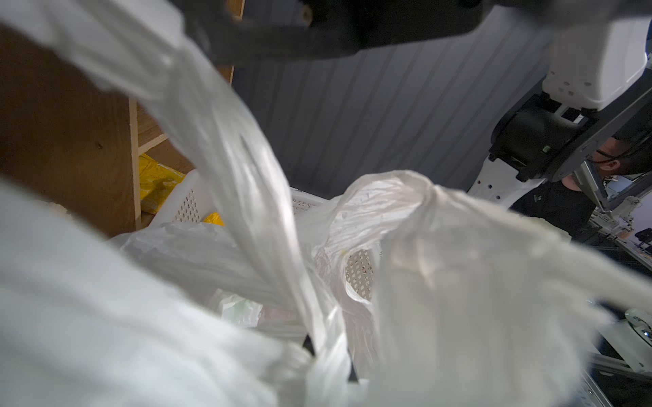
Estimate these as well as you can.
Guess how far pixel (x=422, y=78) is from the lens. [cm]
Around 56.6 centimeters
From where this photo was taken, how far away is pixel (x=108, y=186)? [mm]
Around 297 millimeters
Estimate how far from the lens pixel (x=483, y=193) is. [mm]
Around 351 millimeters
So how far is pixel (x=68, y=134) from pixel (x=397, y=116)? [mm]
Around 622 millimeters
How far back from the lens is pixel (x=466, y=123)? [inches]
Around 24.8 inches
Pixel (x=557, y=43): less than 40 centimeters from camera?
Yes
